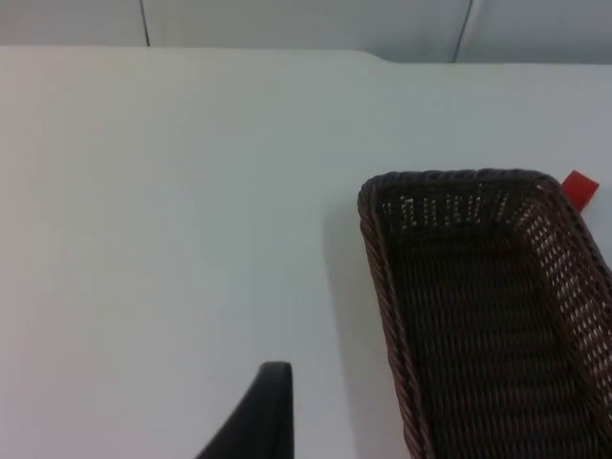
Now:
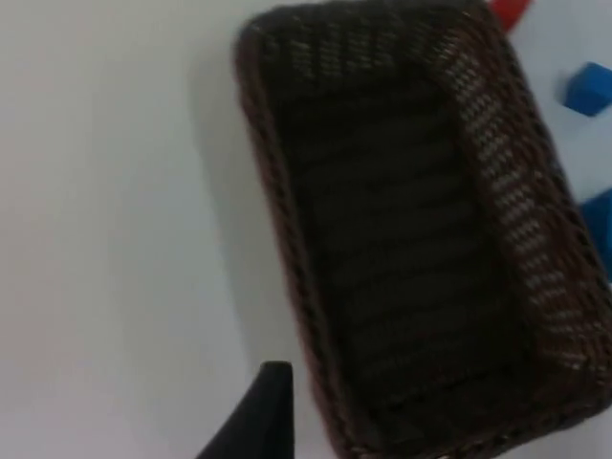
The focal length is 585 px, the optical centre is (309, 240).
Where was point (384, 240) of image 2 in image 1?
[473, 352]
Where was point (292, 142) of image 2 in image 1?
[398, 271]
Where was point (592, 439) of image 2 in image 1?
out of view
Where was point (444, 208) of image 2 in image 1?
[526, 334]
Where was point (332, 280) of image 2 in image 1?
[426, 378]
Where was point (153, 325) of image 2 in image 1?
hidden
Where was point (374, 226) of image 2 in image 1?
[464, 340]
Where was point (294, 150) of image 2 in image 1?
[399, 278]
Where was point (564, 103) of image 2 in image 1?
out of view
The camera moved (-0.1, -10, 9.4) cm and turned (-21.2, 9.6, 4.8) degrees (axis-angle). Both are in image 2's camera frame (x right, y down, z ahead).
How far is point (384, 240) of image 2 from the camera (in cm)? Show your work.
Match in image 1: (473, 352)
Lens distortion: small
With the camera's turn undone = (473, 352) rotated by (21.2, -9.6, -4.8) degrees = (370, 123)
Shift in y = 123 - 240 = -117 px
Pixels from centre = 123 - 240 = -117 px
Depth = (focal length × move down - pixels from centre × move ahead) / shift = (585 × (-10) - (-117) × 9.4) / (-117) = (-5850 - (-1099.8)) / (-117) = -4750.2 / (-117) = 40.6 cm
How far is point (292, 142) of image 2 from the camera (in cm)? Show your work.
Match in image 1: (398, 271)
Lens distortion: small
With the camera's turn undone = (398, 271) rotated by (21.2, -9.6, -4.8) degrees = (293, 45)
Shift in y = 45 - 142 = -97 px
Pixels from centre = 45 - 240 = -195 px
Depth = (focal length × move down - pixels from centre × move ahead) / shift = (585 × (-10) - (-195) × 9.4) / (-97) = (-5850 - (-1833)) / (-97) = -4017 / (-97) = 41.4 cm
